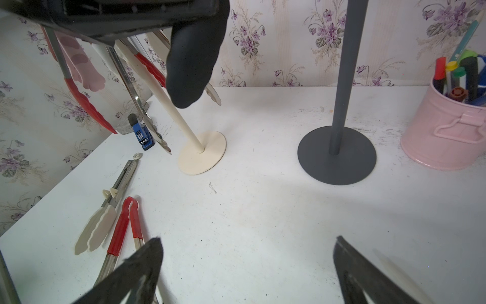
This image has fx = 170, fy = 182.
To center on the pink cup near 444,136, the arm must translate right.
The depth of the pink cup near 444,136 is 240 millimetres.
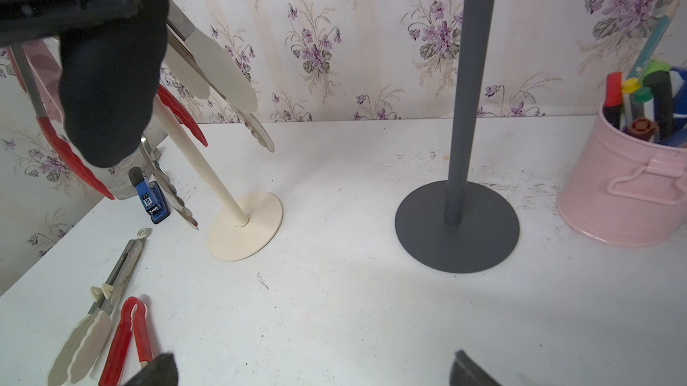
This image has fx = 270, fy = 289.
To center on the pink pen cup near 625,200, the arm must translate right.
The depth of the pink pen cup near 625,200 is 247 millimetres.
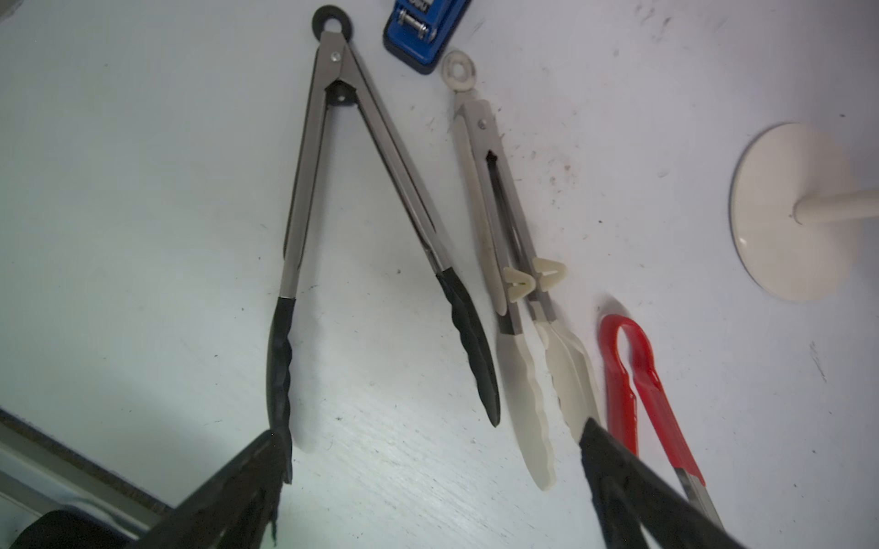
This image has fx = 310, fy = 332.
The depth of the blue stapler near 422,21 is 169 millimetres.
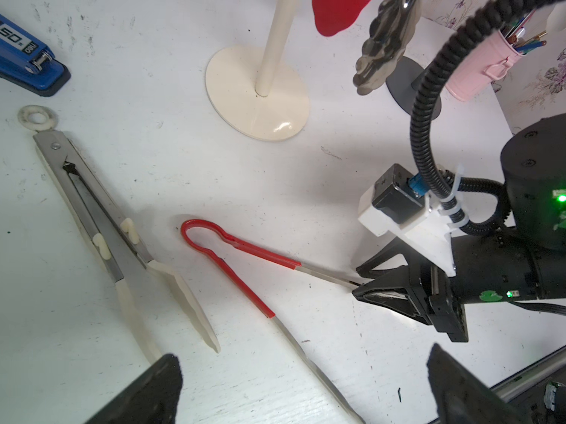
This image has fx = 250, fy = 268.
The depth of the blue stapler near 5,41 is 207 millimetres.
